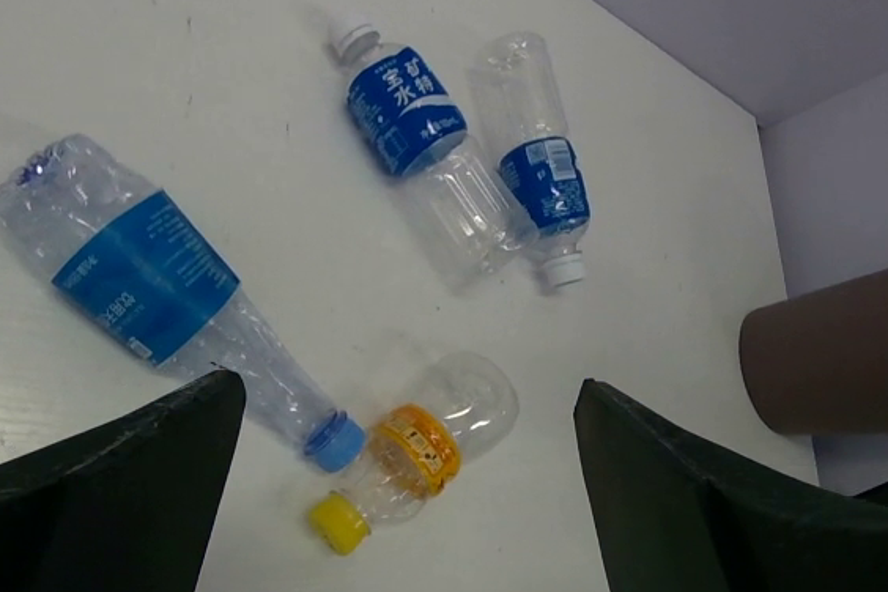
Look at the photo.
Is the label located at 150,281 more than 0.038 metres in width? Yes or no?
yes
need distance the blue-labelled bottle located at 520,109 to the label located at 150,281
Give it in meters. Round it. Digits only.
0.35
